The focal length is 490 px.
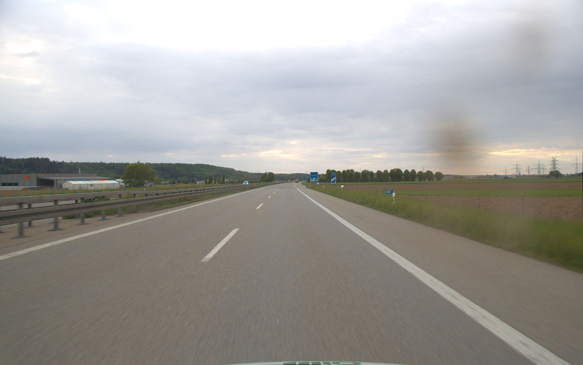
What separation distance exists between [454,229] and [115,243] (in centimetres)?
1021

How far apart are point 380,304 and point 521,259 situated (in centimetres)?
515

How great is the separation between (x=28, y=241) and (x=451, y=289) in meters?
9.83

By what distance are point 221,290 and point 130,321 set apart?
5.75 feet

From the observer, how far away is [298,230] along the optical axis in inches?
601

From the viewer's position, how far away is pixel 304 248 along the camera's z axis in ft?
36.7

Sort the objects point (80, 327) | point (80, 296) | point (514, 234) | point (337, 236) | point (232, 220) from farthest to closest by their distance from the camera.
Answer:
point (232, 220) > point (337, 236) > point (514, 234) > point (80, 296) > point (80, 327)

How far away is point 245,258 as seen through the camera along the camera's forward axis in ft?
31.3

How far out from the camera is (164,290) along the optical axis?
682cm

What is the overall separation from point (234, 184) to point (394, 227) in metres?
51.9

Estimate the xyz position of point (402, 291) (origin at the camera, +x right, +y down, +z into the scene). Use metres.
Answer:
(1.49, 1.51, 6.92)

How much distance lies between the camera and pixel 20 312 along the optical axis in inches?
215

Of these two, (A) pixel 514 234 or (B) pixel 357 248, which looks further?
(A) pixel 514 234

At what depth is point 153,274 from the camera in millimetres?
7934

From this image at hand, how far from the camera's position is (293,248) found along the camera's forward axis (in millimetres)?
11106

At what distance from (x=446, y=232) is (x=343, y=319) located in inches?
411

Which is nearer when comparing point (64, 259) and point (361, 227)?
point (64, 259)

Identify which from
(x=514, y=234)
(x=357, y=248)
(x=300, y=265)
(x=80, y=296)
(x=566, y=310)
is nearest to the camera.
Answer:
(x=566, y=310)

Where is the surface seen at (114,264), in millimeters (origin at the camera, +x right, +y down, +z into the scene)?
(-3229, 1435, 8732)

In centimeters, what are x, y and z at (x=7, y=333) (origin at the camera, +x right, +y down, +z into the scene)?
(-284, 144, 481)

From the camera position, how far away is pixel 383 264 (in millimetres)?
9059

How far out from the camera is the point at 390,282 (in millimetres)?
7492

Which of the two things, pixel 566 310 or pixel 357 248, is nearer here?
pixel 566 310
